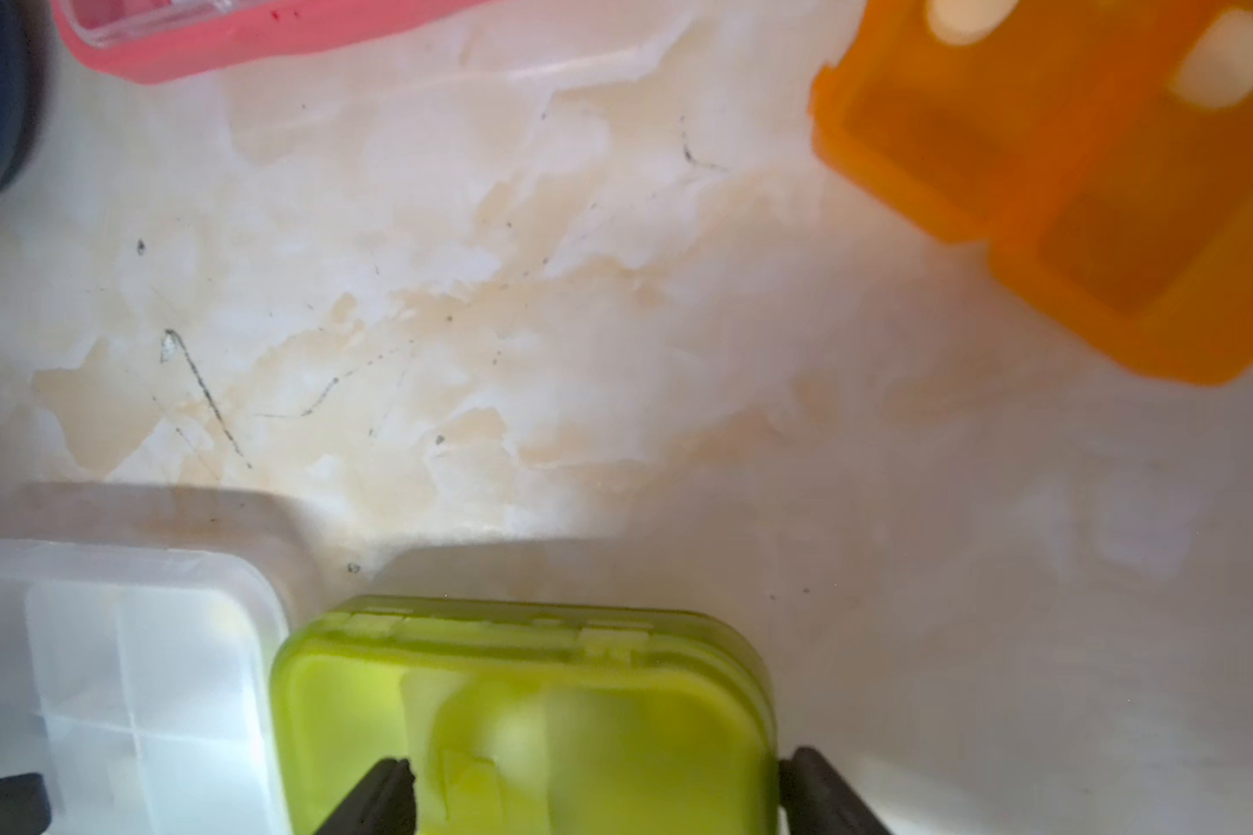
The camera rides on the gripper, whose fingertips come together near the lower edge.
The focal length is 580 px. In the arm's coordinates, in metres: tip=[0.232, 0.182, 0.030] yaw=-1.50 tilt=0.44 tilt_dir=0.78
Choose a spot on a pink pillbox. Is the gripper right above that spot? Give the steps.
Pink pillbox: at (326, 6)
Where the gripper would land: (608, 782)
Offset right in the picture ≈ -0.053 m
Offset up in the picture ≈ 0.122 m
Picture right, in the arm's axes = (cos(yaw), sin(yaw)) = (cos(-1.50), sin(-1.50)) = (0.071, -0.997)
Picture up, in the arm's axes = (-sin(yaw), cos(yaw)) = (0.997, 0.071)
Move = offset right × picture right + offset up × picture up = -0.053 × (0.071, -0.997) + 0.122 × (0.997, 0.071) = (0.118, 0.062) m
Target = tip + move = (0.232, 0.182) + (0.118, 0.062) = (0.350, 0.244) m
Length of the move = √(0.118² + 0.062²) = 0.133 m
Lined up (within 0.02 m)? 0.133 ≥ 0.02, so no
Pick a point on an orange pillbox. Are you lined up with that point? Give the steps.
Orange pillbox: at (1131, 187)
Where the gripper would land: (608, 782)
Offset right in the picture ≈ 0.067 m
Offset up in the picture ≈ 0.086 m
Picture right, in the arm's axes = (cos(yaw), sin(yaw)) = (cos(-1.50), sin(-1.50)) = (0.071, -0.997)
Picture up, in the arm's axes = (-sin(yaw), cos(yaw)) = (0.997, 0.071)
Move = offset right × picture right + offset up × picture up = 0.067 × (0.071, -0.997) + 0.086 × (0.997, 0.071) = (0.090, -0.061) m
Target = tip + move = (0.232, 0.182) + (0.090, -0.061) = (0.322, 0.121) m
Length of the move = √(0.090² + (-0.061)²) = 0.109 m
Lined up (within 0.02 m)? 0.109 ≥ 0.02, so no
